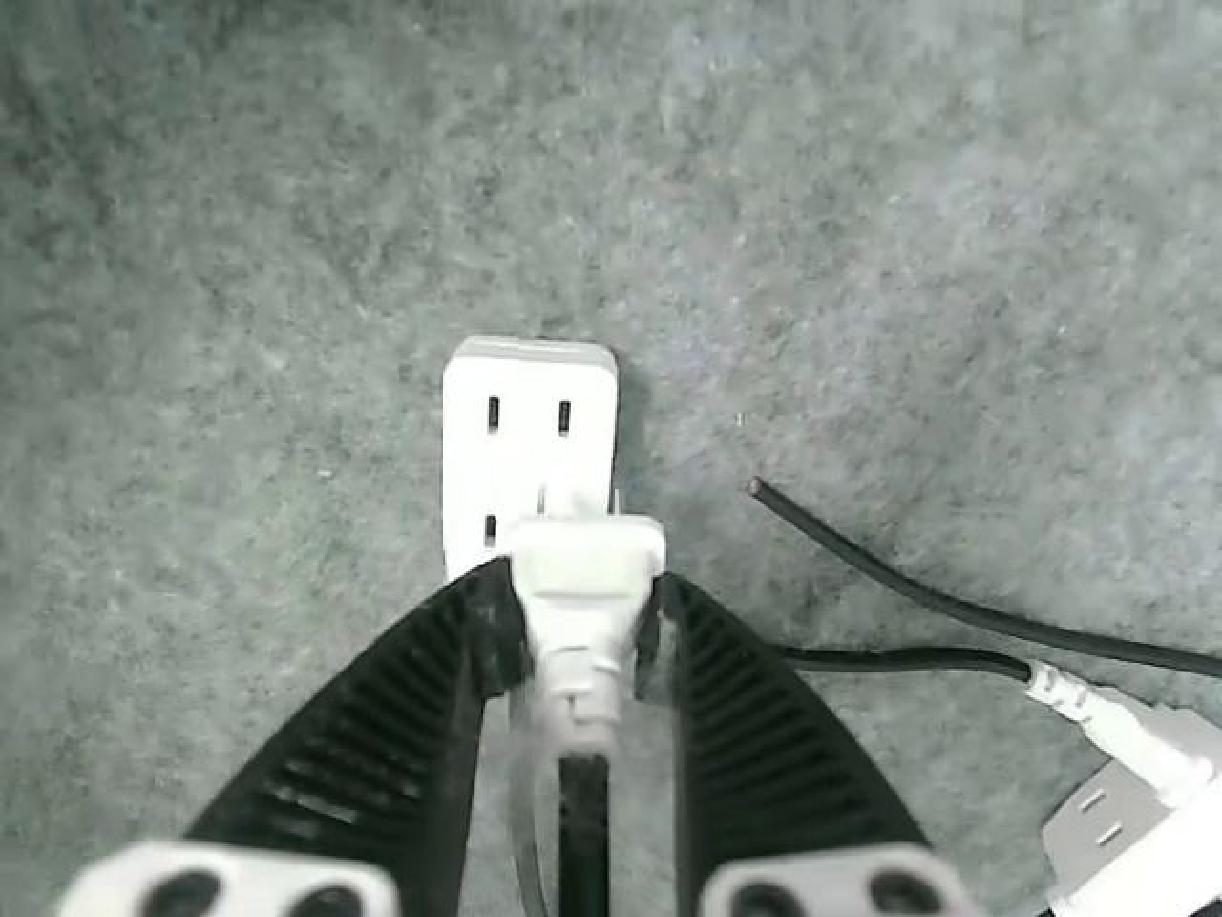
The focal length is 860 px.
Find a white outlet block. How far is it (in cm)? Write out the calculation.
Location: (529, 409)
Edge pixels: (443, 457), (613, 457)
Apparent size = 613 - 443 = 170 px
Physical size ≈ 2.9 cm
Depth = focal length × physical size / apparent size = 860 × 2.9 / 170 = 14.7 cm
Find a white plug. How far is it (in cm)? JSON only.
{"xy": [587, 545], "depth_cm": 12.7}
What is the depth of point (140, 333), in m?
0.159
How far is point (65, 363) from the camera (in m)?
0.161
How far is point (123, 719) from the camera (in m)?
0.199
